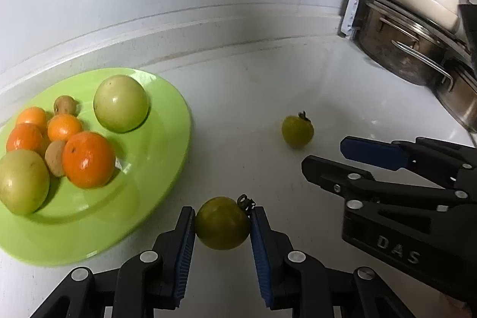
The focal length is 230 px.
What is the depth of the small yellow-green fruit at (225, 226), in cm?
11.5
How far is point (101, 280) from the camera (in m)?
0.067
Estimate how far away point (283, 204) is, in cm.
16.3
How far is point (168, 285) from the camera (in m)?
0.068
